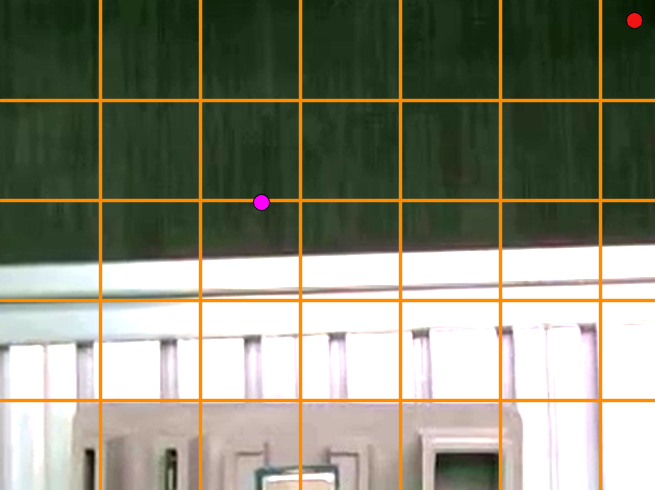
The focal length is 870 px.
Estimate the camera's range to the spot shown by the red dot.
Approximately 124 cm.
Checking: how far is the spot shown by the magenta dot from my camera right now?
126 cm or so.
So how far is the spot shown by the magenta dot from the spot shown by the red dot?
Straight line: 60 cm.
